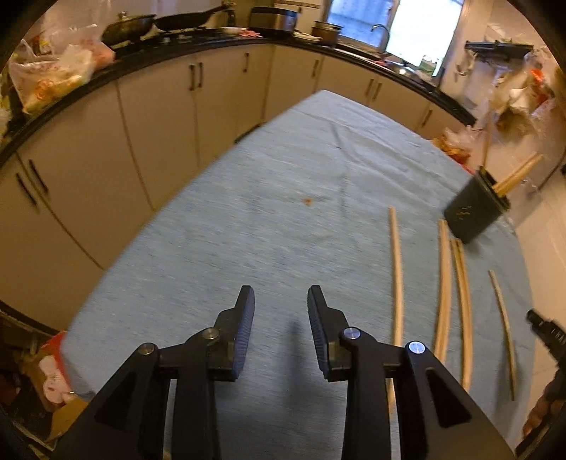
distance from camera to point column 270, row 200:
218 millimeters
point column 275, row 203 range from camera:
216 millimeters
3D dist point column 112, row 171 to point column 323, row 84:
1319 millimeters
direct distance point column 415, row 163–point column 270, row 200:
319 millimeters
